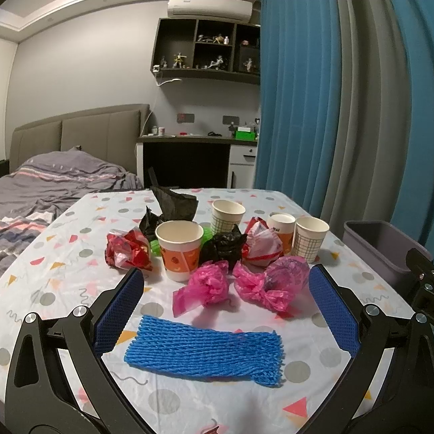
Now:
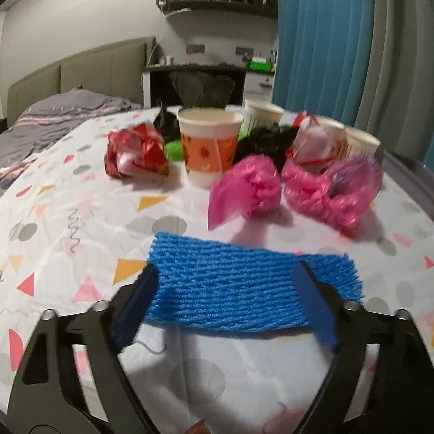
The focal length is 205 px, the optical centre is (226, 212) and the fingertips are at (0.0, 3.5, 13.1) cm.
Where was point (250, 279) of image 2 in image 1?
[198, 347]
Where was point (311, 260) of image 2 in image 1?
[243, 336]
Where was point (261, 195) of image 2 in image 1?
[212, 292]
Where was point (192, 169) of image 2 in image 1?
[168, 269]
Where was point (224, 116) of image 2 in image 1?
[189, 233]
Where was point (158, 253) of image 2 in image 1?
[144, 328]
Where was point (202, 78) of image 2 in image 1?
[173, 198]
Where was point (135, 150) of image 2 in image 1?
[127, 252]
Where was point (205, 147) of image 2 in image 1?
[175, 257]
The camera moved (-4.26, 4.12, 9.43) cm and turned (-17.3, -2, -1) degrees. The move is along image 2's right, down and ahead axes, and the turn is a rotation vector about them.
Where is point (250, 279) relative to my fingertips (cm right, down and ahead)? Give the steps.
In image 1: (198, 347)
Lens distortion: too large to triangulate
Estimated depth: about 13.5 cm
Right of the camera: about 1.6 cm
Down from the camera: about 4.6 cm
Offset = (right, down, depth) - fingertips = (1.6, 4.6, 13.5) - (0.0, 3.5, 13.1) = (1.6, 1.1, 0.4) cm
Is that point where the fingertips would close? maybe
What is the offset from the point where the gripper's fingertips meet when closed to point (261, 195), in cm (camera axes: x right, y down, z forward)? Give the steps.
In image 1: (212, 292)
Lens distortion: small
With the camera's turn undone = (212, 292) rotated by (17.3, 2, 1) degrees = (219, 226)
Shift in x = 219 - 261 = -42 px
Pixels from centre = 219 - 226 = -7 px
Depth = (focal length * move right - pixels from centre * move ahead) / shift = (205 * (-4.26) - (-7) * 9.43) / (-42) = (-873.3 - (-66.01)) / (-42) = -807.29 / (-42) = 19.2 cm
Right of the camera = (x - centre x) * depth / focal length = (261 - 226) * 19.2 / 205 = 3.3 cm
Down from the camera = (y - centre y) * depth / focal length = (195 - 212) * 19.2 / 205 = -1.6 cm
Offset = (right, down, depth) - fingertips = (3.3, -1.6, 19.2) - (0.0, 3.5, 13.1) = (3.3, -5.1, 6.1) cm
Is that point where the fingertips would close? no
